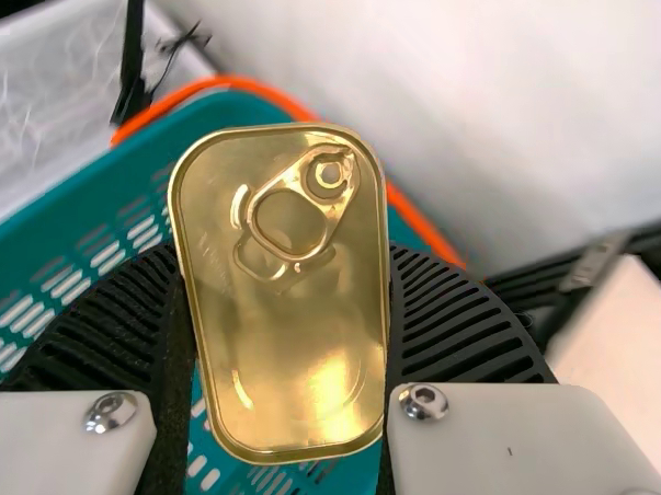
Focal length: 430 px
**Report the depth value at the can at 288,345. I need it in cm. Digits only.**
12

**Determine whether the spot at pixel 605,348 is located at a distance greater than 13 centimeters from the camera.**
Yes.

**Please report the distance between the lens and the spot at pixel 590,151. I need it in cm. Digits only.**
34

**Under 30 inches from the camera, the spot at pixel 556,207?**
Yes.

